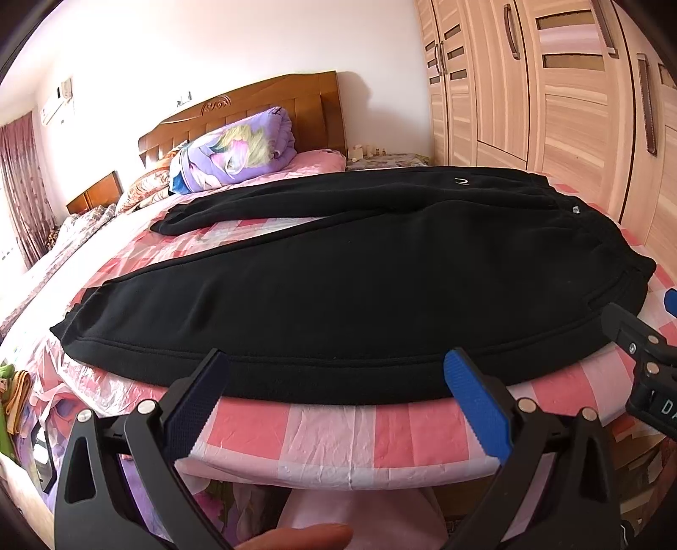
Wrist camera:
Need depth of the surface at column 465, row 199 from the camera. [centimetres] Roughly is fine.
Approx. 31 centimetres
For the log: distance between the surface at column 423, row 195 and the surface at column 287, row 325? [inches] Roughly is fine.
Approx. 10 inches
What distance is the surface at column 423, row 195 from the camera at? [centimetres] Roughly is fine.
Approx. 33 centimetres
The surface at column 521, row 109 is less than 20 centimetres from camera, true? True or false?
False
